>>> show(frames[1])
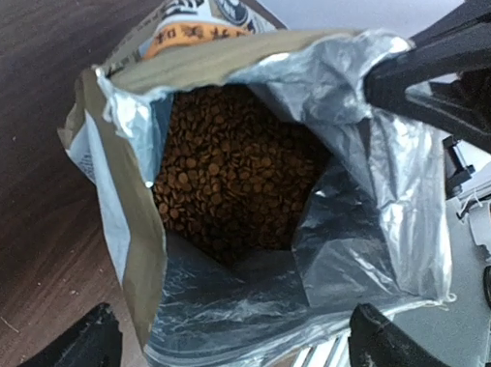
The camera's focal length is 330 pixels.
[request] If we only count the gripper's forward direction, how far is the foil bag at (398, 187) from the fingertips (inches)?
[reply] The foil bag at (398, 187): 2.3 in.
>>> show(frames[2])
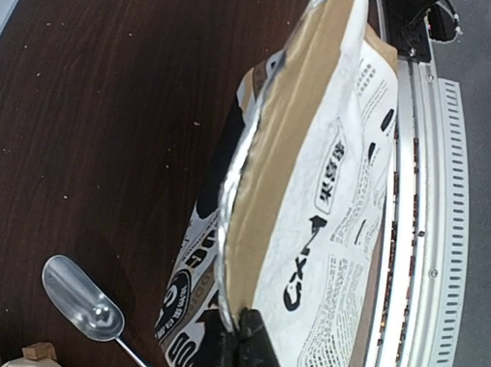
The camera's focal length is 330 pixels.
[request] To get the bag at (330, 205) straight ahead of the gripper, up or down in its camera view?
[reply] Move up in the image.
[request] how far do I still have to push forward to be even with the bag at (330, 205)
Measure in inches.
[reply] 2.1 in in the pointing direction.
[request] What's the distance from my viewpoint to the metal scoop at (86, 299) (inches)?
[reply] That's 12.7 in.
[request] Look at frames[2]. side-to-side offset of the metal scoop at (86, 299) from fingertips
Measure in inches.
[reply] That's 6.6 in left.
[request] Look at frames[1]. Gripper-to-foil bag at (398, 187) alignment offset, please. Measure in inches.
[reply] 3.0 in right and 0.7 in up to line up with the foil bag at (398, 187).
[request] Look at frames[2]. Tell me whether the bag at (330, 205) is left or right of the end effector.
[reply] Right, I think.
